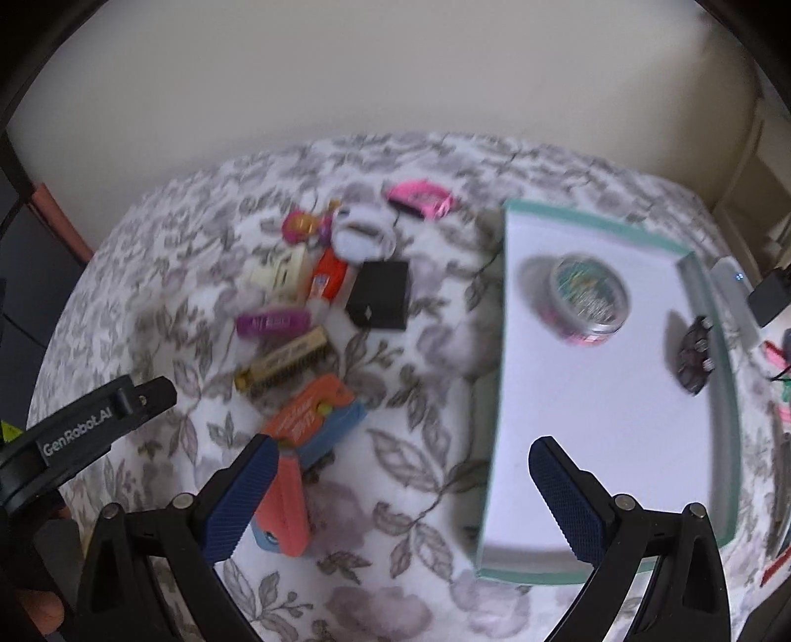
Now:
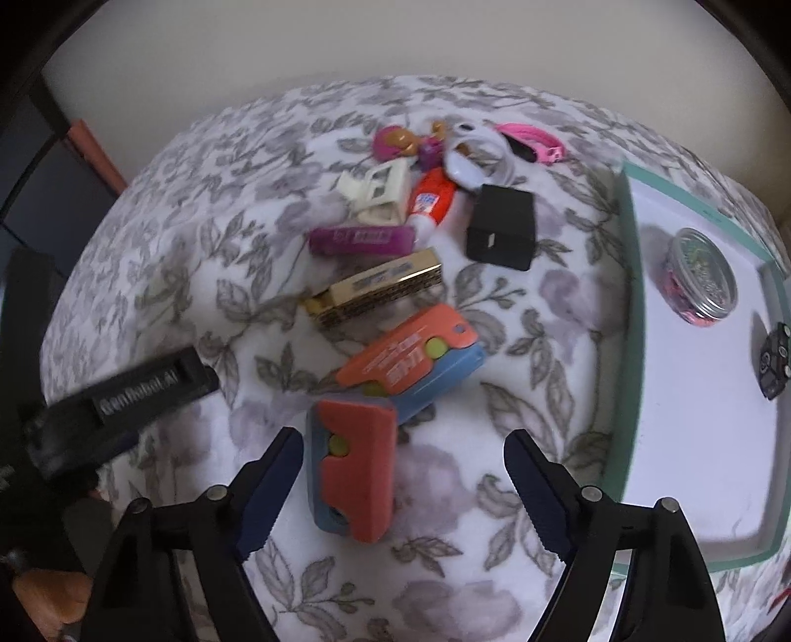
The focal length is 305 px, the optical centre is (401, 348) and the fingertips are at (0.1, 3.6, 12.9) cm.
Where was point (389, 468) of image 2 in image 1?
[300, 501]
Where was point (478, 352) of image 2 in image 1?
[358, 408]
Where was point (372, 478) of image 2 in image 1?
[285, 507]
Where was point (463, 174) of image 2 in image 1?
[349, 251]
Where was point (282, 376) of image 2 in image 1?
[226, 437]
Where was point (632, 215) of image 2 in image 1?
[506, 255]
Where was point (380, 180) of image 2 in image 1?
[287, 266]
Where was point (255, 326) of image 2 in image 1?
[205, 399]
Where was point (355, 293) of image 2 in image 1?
[267, 371]
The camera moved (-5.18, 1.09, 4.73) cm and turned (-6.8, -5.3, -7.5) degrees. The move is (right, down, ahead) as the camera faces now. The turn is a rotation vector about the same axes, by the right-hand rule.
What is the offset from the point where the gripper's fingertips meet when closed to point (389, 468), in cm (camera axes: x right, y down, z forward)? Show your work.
Same point in image 1: (300, 501)
Lens distortion: too large to triangulate
Depth: about 12.6 cm
Right of the camera: about -0.5 cm
Down from the camera: about 5.3 cm
Offset = (right, down, depth) - fingertips = (-0.5, 5.3, 12.6) - (0.1, 3.6, 12.9) = (-0.6, 1.7, -0.3) cm
Would the fingertips close on that exact spot? maybe
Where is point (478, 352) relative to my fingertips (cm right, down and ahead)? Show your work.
Same point in image 1: (358, 408)
Lens distortion: small
Without the rotation = (358, 408) rotated by (6.8, 5.3, 7.5) degrees = (382, 367)
Shift in x = 382 - 478 = -96 px
Pixels from centre = 382 - 401 = -19 px
Depth = (focal length * move right - pixels from centre * move ahead) / shift = (305 * (-5.18) - (-19) * 4.73) / (-96) = (-1579.9 - (-89.87)) / (-96) = -1490.03 / (-96) = 15.5 cm
Right of the camera = (x - centre x) * depth / focal length = (478 - 401) * 15.5 / 305 = 3.9 cm
Down from the camera = (y - centre y) * depth / focal length = (352 - 348) * 15.5 / 305 = 0.2 cm
Offset = (right, down, depth) - fingertips = (3.9, 0.2, 15.5) - (0.1, 3.6, 12.9) = (3.8, -3.4, 2.6) cm
Would the fingertips close on that exact spot? no
